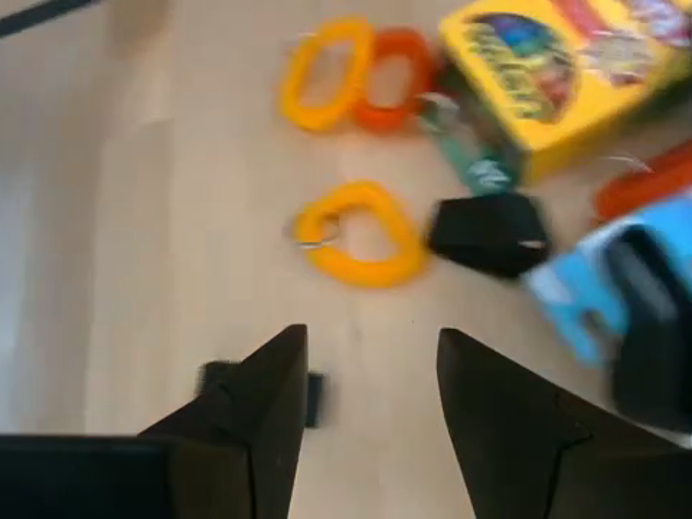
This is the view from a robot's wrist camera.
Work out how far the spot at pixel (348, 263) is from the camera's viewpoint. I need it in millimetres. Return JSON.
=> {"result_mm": 187}
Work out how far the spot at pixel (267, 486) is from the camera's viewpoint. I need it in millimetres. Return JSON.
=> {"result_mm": 67}
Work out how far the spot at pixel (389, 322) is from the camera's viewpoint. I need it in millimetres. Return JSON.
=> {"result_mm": 179}
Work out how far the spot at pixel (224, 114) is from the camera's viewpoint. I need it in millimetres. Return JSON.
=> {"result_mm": 231}
